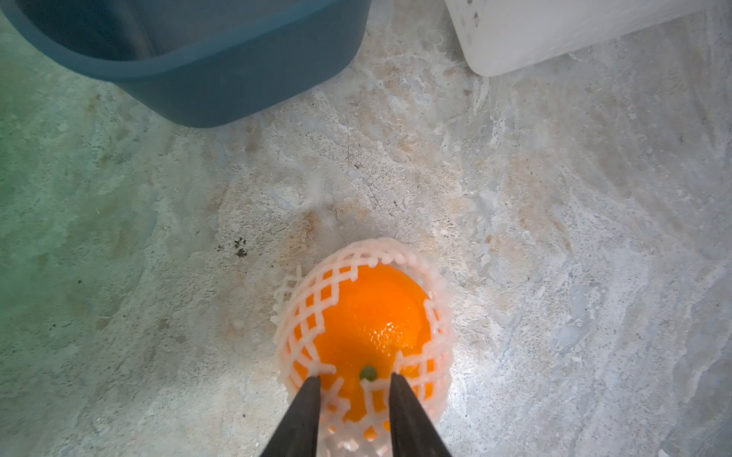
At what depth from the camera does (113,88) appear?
14.9cm

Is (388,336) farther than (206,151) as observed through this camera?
No

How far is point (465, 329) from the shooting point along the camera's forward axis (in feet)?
0.520

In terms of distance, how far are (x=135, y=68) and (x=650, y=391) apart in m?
0.318

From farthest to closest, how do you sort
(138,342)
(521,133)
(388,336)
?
(521,133) > (138,342) > (388,336)

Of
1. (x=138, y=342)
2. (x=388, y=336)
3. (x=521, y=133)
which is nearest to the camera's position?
(x=388, y=336)

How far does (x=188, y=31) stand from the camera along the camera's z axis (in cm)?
15.8

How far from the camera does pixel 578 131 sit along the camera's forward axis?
170 millimetres

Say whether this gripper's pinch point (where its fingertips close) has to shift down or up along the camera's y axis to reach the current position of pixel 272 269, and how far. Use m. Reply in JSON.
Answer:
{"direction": "up", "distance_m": 0.032}

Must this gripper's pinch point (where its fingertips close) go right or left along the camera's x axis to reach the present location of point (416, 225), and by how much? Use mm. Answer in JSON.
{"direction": "right", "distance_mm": 36}

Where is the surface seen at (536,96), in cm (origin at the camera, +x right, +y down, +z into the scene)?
(11.8, -8.7, 16.9)

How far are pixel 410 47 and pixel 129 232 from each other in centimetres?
19.9

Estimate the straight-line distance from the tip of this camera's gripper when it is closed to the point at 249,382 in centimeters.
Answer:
8.6

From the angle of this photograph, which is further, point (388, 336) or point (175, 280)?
point (175, 280)

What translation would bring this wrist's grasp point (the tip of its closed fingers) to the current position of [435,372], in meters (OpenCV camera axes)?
(0.029, -0.002, 0.001)

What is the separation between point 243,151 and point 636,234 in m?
0.259

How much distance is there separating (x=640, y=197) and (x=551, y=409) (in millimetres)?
144

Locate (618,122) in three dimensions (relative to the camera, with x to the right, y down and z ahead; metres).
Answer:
(0.176, -0.072, 0.172)

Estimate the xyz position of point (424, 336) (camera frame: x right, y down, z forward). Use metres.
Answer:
(0.025, 0.036, 0.097)

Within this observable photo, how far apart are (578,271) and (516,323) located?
0.052 metres

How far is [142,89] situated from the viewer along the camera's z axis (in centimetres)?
10.2

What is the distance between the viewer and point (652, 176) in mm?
172

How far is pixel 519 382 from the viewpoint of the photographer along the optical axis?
159mm

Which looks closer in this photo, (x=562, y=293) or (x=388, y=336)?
(x=388, y=336)

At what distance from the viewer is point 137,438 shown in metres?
0.142

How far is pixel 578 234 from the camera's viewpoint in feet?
0.548

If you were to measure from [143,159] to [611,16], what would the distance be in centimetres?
28.1
